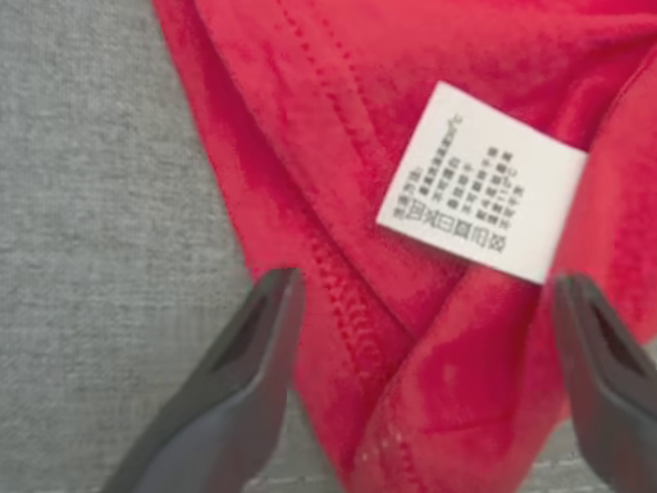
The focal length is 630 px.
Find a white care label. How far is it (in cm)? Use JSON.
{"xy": [487, 177], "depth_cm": 10.9}
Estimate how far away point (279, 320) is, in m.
0.091
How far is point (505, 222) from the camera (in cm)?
10.9
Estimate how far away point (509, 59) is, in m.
0.110
